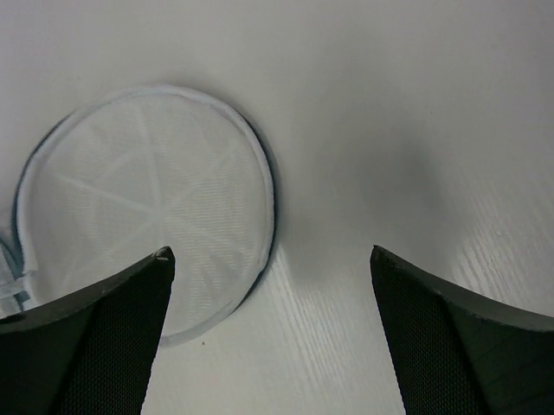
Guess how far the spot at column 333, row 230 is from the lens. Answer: The distance between the lens and the spot at column 333, row 230 is 0.201 m.
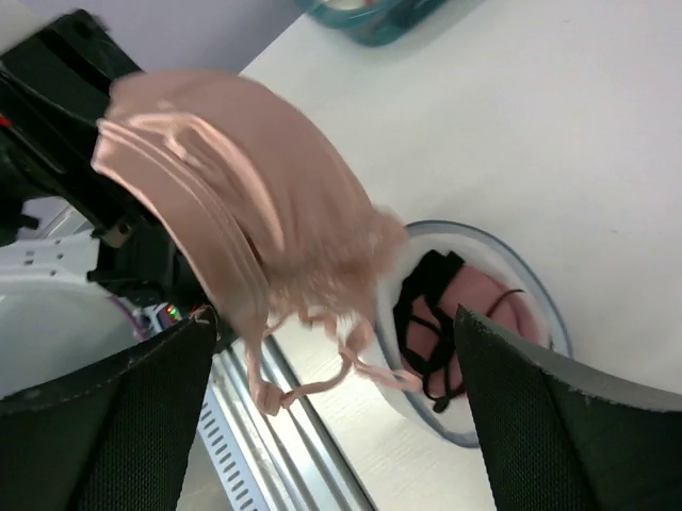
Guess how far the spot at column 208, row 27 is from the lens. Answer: The distance between the lens and the spot at column 208, row 27 is 0.637 m.
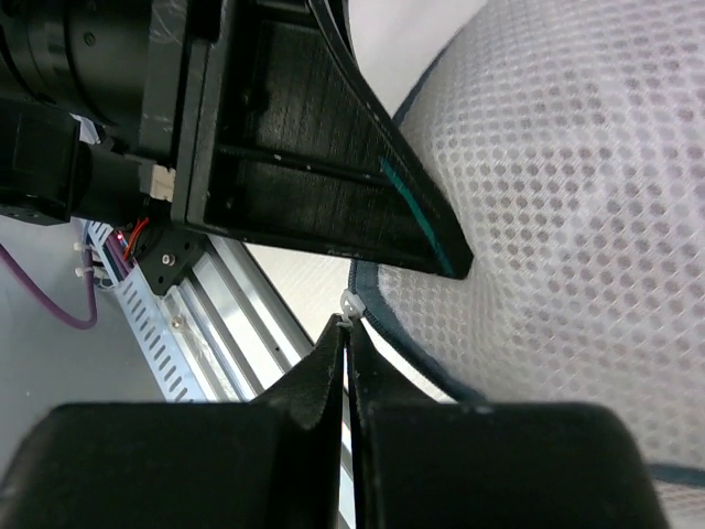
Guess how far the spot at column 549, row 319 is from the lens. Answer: The distance between the lens and the spot at column 549, row 319 is 0.103 m.
